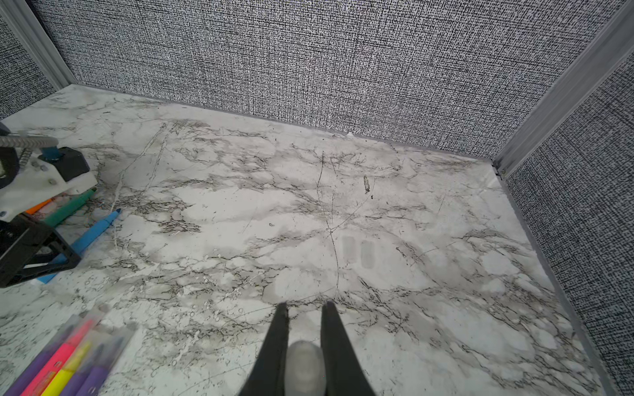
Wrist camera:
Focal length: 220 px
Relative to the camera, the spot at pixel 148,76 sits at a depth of 24 inches.
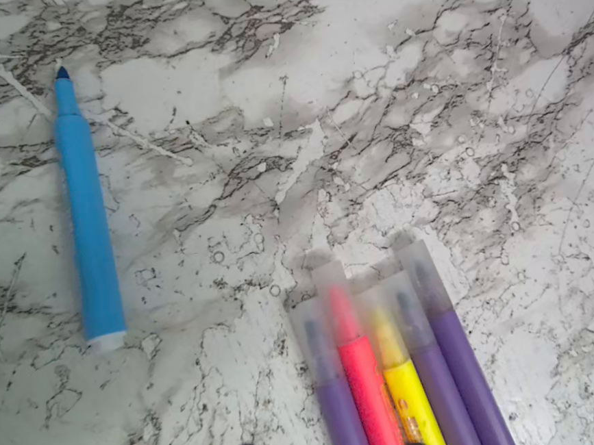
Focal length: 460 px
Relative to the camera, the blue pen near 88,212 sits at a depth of 8 inches.
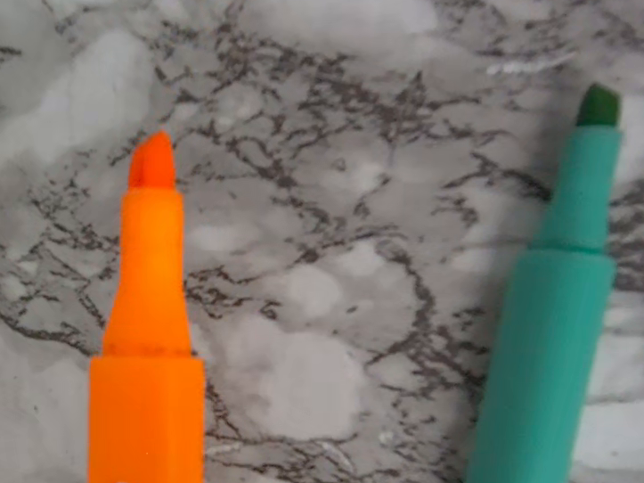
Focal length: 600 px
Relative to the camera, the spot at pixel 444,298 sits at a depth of 5 inches.
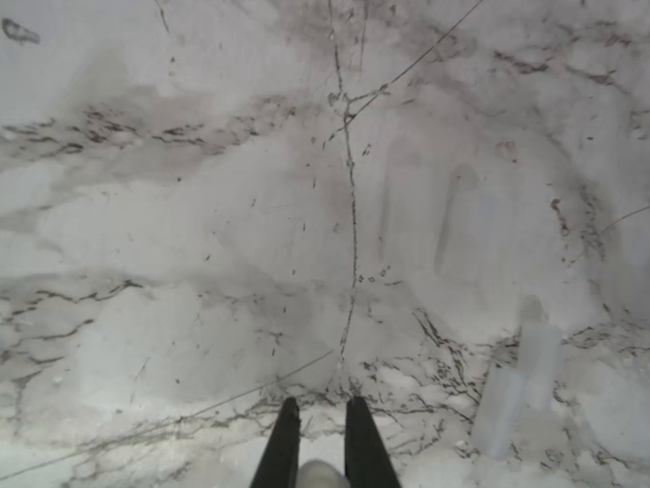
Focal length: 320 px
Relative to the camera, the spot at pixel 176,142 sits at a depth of 4 inches.
